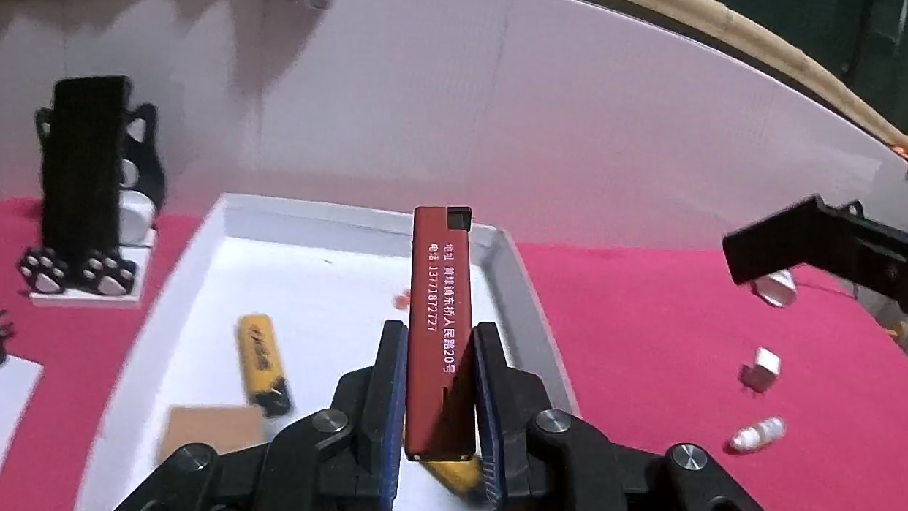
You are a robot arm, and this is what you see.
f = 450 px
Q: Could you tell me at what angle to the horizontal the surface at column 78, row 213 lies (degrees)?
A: 54 deg
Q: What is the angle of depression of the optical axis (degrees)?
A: 34 deg
